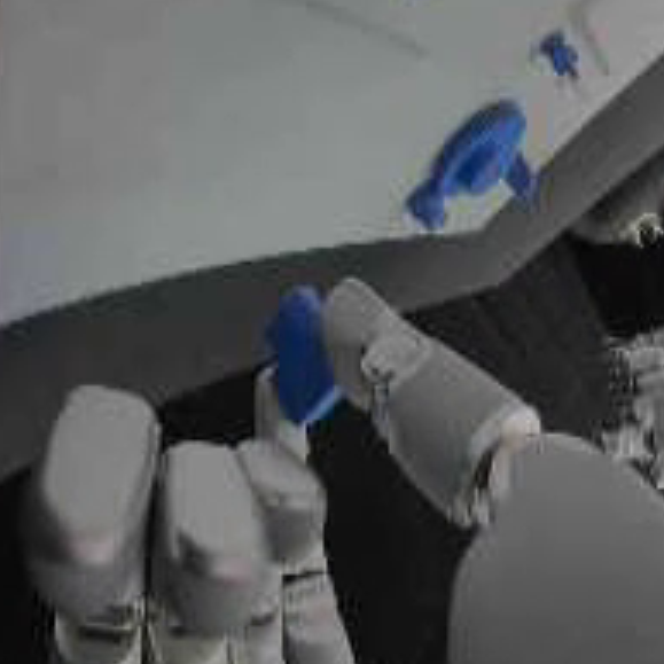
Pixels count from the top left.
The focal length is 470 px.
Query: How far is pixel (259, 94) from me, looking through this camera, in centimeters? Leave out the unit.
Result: 14.8
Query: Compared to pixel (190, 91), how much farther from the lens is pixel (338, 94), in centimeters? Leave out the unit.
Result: 4.1
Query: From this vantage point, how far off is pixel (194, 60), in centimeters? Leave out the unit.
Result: 12.1
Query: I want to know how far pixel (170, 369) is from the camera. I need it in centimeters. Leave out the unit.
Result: 27.6
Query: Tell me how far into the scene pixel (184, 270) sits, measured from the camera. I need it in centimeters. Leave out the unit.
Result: 20.2
